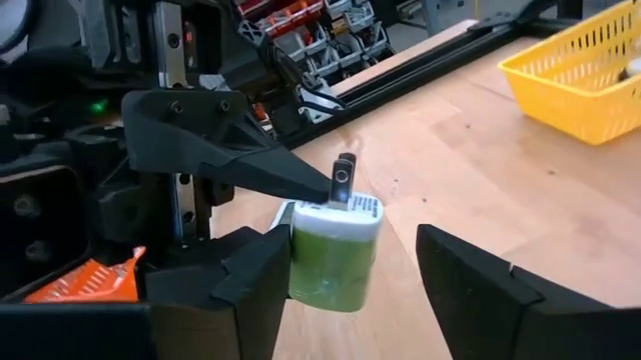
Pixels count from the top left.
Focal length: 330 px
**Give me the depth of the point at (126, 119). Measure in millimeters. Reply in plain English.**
The estimated depth of the point at (126, 119) from the camera is 121 mm.

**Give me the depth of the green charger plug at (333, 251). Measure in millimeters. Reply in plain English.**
The estimated depth of the green charger plug at (333, 251) from the camera is 107 mm.

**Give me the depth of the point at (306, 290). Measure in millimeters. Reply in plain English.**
The estimated depth of the point at (306, 290) from the camera is 114 mm.

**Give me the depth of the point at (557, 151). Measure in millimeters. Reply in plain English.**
The estimated depth of the point at (557, 151) from the camera is 274 mm.

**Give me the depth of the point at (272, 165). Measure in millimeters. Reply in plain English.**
The estimated depth of the point at (272, 165) from the camera is 124 mm.

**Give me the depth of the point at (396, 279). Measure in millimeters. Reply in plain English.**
The estimated depth of the point at (396, 279) from the camera is 243 mm.

